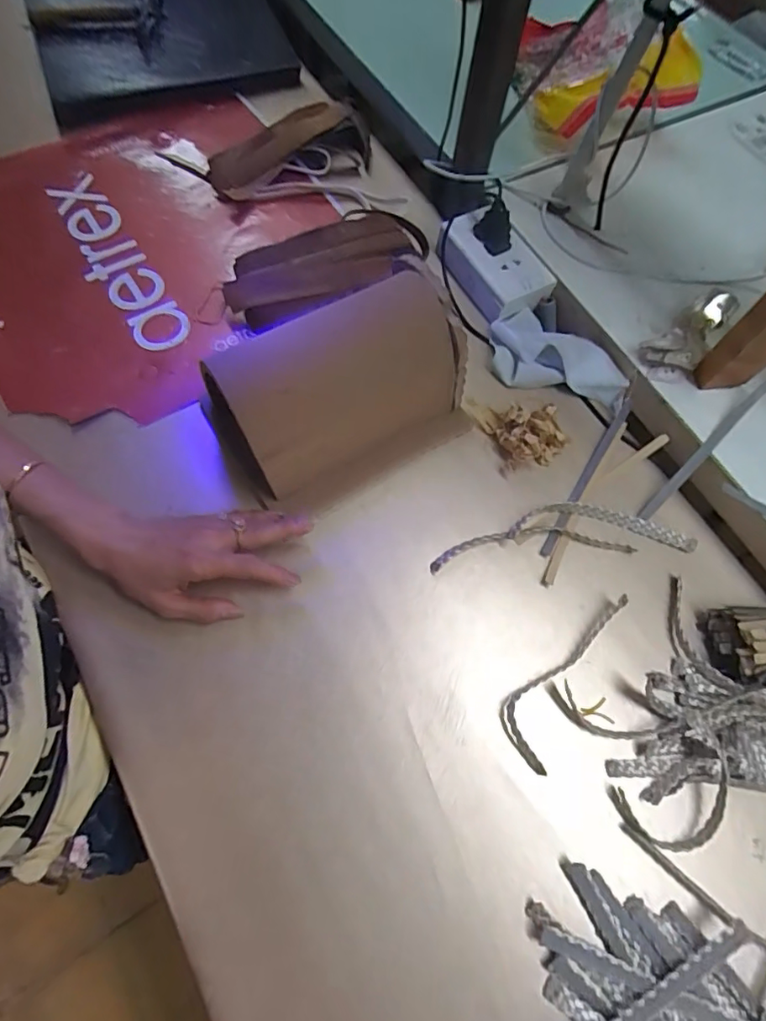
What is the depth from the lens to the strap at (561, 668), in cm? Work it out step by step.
Edges: (622, 595), (537, 776)
True size across the line of sight ≈ 16.1 cm
Size in the image = √((622 − 537)² + (776 − 595)²) = 200 px
Focal length ≈ 510 px
Distance = focal length × true size ÷ size in the image = 510 × 16.1 ÷ 200 = 41.1 cm
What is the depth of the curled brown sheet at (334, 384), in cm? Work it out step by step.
Edges: (223, 437), (465, 335)
True size across the line of sight ≈ 22.5 cm
Size in the image = √((465 − 223)² + (437 − 335)²) = 263 px
Distance = focal length × true size ÷ size in the image = 510 × 22.5 ÷ 263 = 43.6 cm
